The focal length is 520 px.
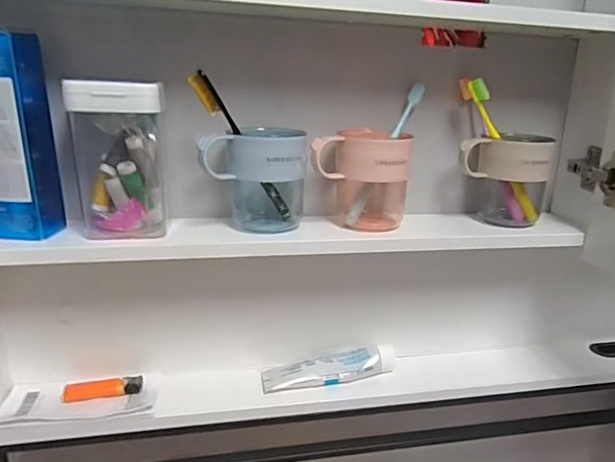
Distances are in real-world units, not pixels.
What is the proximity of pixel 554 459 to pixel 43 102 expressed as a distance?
0.948 metres

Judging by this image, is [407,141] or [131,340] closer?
[407,141]

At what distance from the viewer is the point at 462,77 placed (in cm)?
61.0

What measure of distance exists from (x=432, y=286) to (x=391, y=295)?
0.063 meters

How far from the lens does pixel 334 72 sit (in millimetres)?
614

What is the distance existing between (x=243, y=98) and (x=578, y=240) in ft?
1.409

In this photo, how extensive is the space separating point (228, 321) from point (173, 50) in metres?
0.320

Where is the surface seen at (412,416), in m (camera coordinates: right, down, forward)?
(0.159, 0.281, 0.761)

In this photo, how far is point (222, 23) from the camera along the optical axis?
1.951 feet

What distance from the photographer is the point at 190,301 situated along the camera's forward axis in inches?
25.19

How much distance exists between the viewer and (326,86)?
0.620 meters

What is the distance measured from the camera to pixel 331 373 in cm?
62.2

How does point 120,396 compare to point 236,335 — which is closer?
point 120,396

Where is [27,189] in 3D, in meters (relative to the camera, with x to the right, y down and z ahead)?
(-0.257, -0.037, 0.507)

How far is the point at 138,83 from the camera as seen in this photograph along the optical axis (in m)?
0.498

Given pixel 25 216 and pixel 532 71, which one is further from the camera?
pixel 532 71

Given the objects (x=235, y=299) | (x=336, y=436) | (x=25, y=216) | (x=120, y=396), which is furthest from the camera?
(x=336, y=436)

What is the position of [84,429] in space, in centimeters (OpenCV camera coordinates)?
(-22.8, 20.7, 54.8)

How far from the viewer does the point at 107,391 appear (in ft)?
1.947

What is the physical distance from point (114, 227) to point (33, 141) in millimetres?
104

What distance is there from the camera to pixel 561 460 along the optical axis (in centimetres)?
88.5

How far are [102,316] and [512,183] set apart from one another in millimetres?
501

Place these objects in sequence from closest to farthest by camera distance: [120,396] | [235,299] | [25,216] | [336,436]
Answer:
[25,216]
[120,396]
[235,299]
[336,436]
